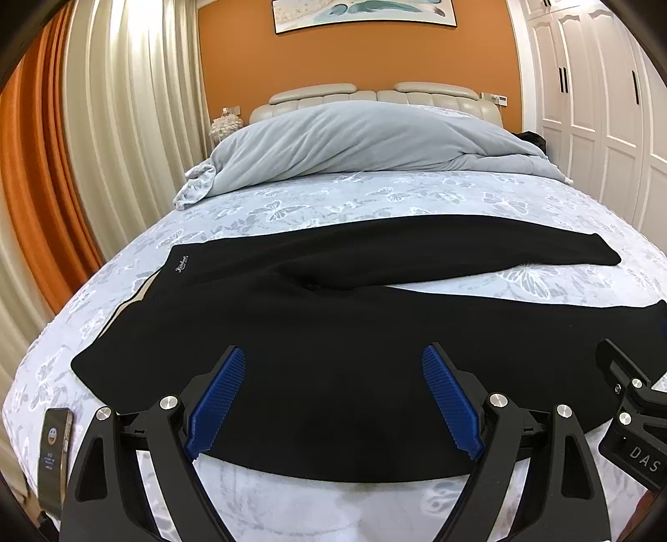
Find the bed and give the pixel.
(333, 196)
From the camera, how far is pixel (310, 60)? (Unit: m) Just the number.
1.406
